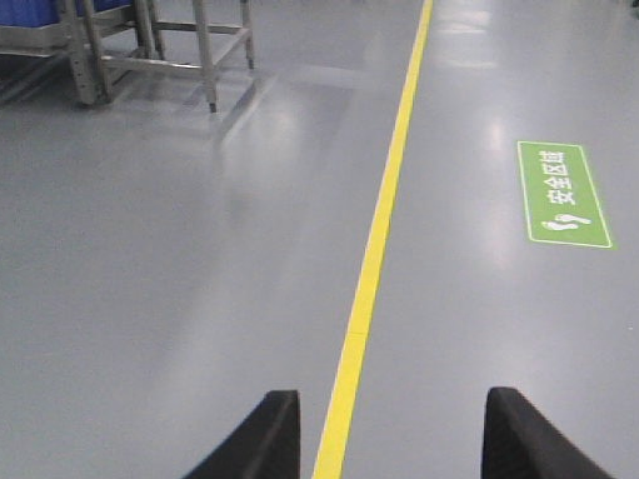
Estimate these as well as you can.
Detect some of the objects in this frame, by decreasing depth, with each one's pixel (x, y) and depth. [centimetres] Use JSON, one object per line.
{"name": "metal post", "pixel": [84, 76], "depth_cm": 263.6}
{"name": "metal post", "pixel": [94, 36], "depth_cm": 259.6}
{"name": "metal post", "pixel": [201, 25], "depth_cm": 249.8}

